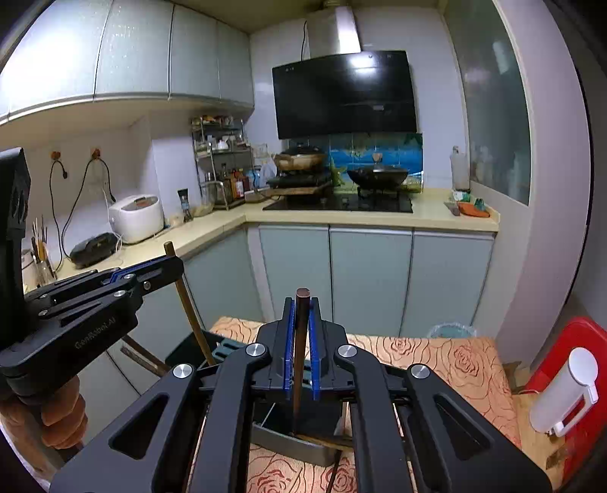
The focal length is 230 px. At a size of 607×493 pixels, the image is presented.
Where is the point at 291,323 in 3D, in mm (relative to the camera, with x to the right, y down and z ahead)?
(-4, 33, 100)

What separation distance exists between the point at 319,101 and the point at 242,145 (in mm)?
587

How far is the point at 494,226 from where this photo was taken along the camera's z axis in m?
0.706

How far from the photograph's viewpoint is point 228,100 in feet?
3.917

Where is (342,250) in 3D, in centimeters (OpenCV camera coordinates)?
(18.2, 0.9, 102.7)

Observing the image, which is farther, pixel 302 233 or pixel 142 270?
pixel 302 233

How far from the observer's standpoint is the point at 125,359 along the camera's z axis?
1.788 feet

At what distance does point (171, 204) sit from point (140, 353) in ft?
3.859

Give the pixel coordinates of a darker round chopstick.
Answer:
(299, 357)

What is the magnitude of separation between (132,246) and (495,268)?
1586 millimetres

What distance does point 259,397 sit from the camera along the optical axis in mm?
67

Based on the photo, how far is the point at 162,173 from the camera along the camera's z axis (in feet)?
3.439

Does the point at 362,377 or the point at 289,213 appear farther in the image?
the point at 289,213

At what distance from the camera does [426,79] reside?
96.9 centimetres

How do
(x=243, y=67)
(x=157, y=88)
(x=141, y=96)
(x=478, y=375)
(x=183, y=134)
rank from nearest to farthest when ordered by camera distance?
(x=478, y=375), (x=141, y=96), (x=157, y=88), (x=183, y=134), (x=243, y=67)

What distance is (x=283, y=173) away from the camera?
48.50 inches

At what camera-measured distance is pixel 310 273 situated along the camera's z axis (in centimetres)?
114.2

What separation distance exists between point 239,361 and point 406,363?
40.7 cm
